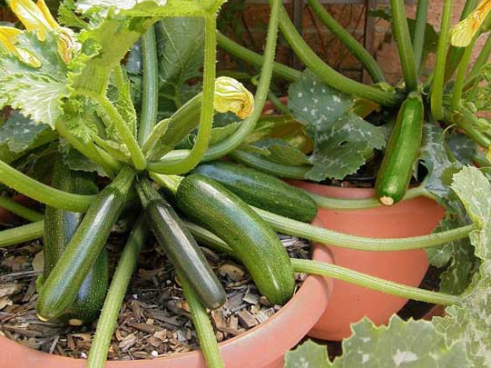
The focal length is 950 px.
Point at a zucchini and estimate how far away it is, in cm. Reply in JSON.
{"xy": [62, 238], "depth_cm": 116.7}
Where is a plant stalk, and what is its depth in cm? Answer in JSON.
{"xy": [373, 283], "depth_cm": 118.0}
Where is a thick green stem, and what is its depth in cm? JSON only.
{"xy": [358, 240], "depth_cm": 123.1}
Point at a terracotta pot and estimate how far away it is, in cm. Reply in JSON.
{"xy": [372, 262], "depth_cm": 141.1}
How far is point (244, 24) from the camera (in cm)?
177.3
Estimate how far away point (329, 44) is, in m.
1.801
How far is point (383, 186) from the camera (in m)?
1.324
